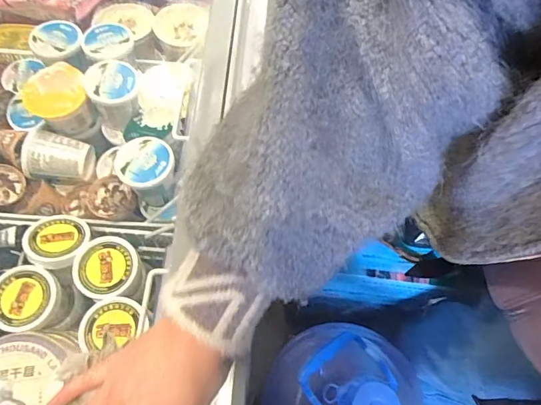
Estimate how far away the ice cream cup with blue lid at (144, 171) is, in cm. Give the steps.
Edge pixels: (148, 136), (148, 206)
Real size ~ 9.1 cm
Size in the image = 206 - 136 = 70 px
Focal length ~ 430 px
Distance from the camera = focal length * real size / size in the image = 430 * 9.1 / 70 = 55.9 cm
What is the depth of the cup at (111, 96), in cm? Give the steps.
Edge pixels: (117, 60), (114, 144)
Real size ~ 11.9 cm
Size in the image = sqrt((117 - 114)**2 + (144 - 60)**2) = 84 px
Distance from the camera = focal length * real size / size in the image = 430 * 11.9 / 84 = 60.9 cm
